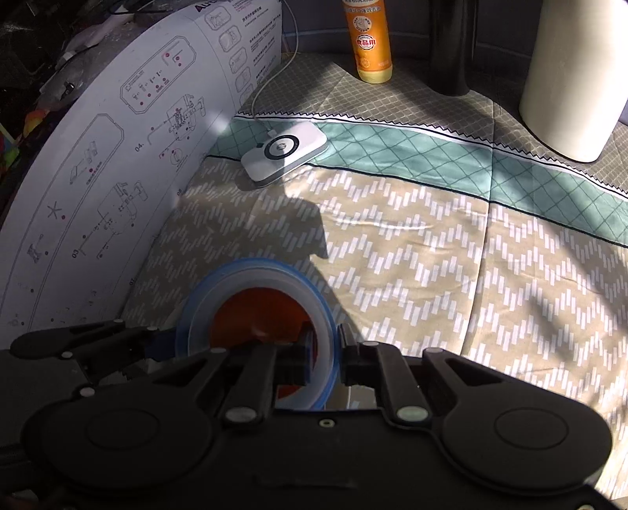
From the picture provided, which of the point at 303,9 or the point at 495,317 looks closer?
the point at 495,317

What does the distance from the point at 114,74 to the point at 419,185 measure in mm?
351

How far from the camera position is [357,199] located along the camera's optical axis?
0.959 feet

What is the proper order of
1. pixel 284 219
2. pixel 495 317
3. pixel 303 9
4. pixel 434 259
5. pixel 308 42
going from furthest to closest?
pixel 308 42 → pixel 303 9 → pixel 284 219 → pixel 434 259 → pixel 495 317

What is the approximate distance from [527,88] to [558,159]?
11.0 centimetres

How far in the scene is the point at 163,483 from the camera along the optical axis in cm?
3.2

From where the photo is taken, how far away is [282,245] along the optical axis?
0.932 ft

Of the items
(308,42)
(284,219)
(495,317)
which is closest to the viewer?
(495,317)

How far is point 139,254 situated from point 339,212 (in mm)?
258

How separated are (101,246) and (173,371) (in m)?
0.284

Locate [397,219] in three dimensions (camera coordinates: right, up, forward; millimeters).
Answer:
(69, 37, 273)

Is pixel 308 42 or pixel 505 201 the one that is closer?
pixel 505 201

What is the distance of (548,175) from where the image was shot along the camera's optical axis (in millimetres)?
262

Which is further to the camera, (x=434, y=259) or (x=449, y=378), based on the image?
(x=434, y=259)

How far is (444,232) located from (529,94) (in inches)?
10.00

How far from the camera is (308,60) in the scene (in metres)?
0.436

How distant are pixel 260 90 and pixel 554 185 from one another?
0.456 metres

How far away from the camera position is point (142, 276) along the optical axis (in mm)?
308

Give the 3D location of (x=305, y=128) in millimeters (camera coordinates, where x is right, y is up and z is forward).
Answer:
(-25, 159, 334)

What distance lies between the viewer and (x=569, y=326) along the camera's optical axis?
192mm

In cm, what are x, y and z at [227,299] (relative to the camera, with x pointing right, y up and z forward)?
(-5.3, -2.2, 15.0)

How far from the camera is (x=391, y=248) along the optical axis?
0.261m

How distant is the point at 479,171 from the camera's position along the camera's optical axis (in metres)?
0.281
